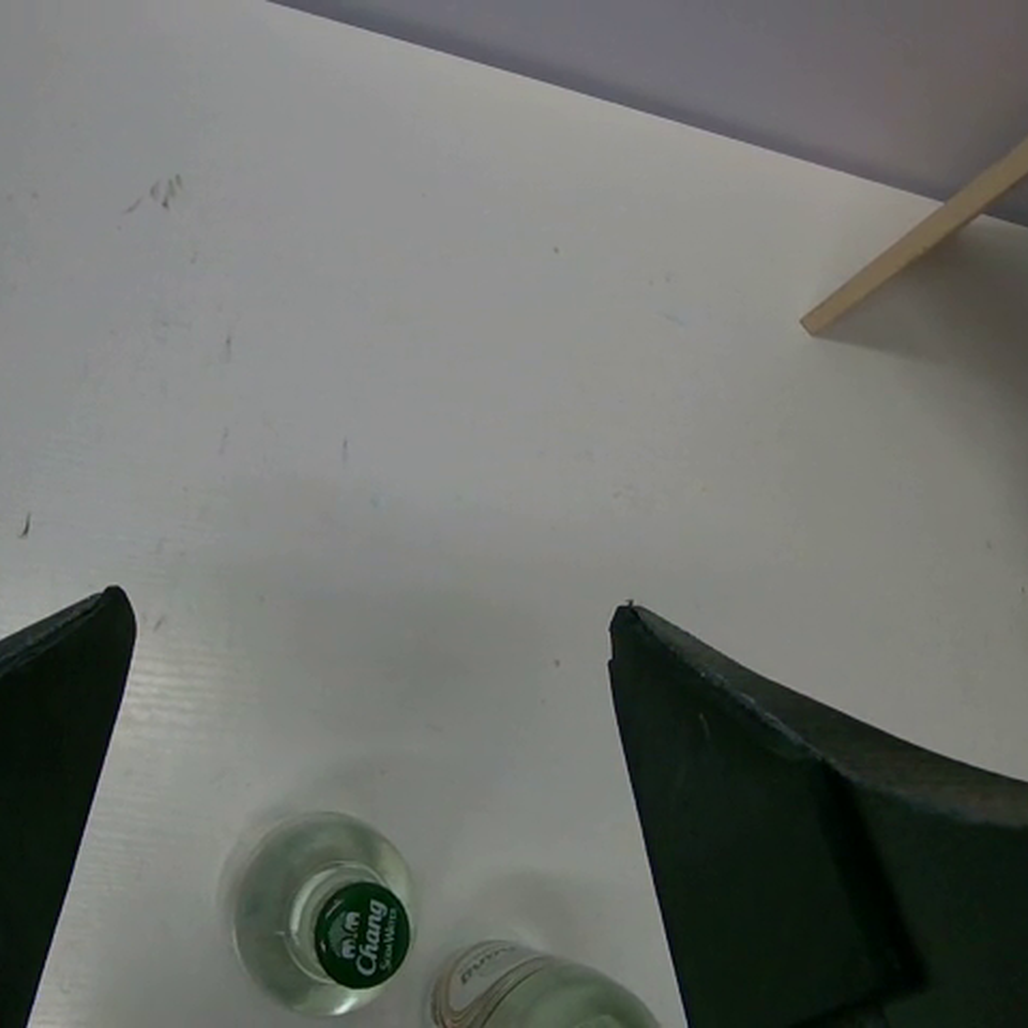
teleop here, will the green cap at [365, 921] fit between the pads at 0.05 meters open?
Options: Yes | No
Yes
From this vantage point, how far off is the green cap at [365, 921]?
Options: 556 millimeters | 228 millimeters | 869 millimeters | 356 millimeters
228 millimeters
